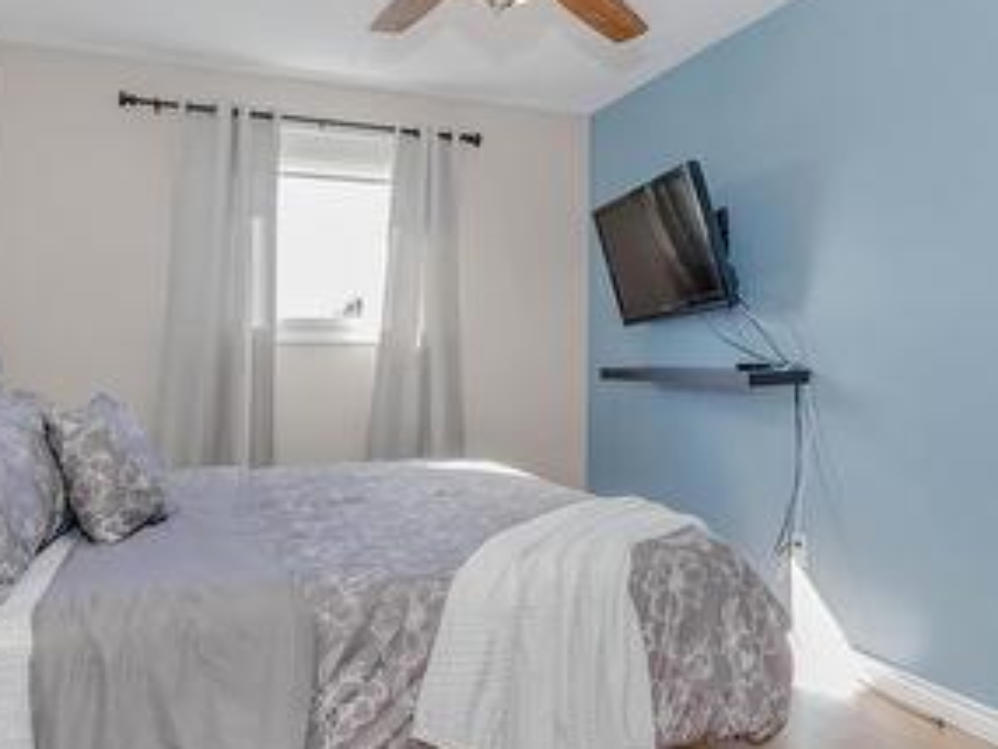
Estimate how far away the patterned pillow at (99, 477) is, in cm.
209.6
